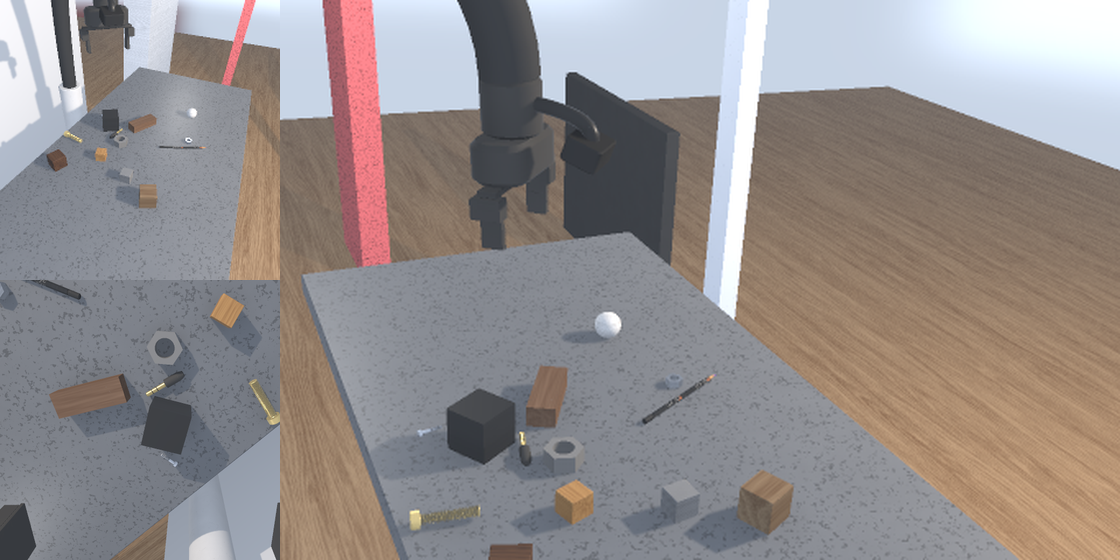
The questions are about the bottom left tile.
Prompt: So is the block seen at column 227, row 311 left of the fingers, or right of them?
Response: right

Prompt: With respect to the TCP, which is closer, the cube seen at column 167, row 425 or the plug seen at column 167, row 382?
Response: cube

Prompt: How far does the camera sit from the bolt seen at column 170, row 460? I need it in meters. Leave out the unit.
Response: 0.390

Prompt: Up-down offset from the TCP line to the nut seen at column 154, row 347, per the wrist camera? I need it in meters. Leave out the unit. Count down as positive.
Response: -0.039

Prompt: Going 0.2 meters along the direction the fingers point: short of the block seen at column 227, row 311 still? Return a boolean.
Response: True

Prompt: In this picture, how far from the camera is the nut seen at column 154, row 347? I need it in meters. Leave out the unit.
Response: 0.323

